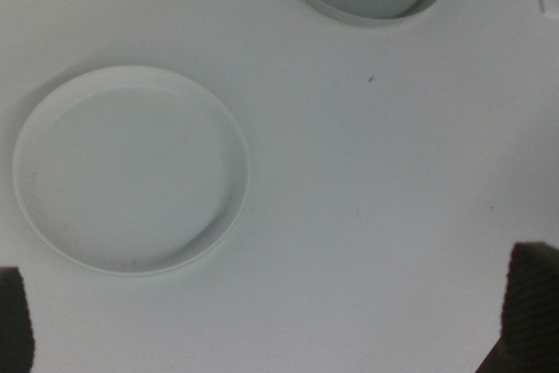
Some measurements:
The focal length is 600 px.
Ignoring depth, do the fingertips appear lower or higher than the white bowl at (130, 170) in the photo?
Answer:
Lower
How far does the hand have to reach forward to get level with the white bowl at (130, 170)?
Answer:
Roughly 36.5 cm
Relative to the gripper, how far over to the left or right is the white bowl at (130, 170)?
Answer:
Left 9.4 cm
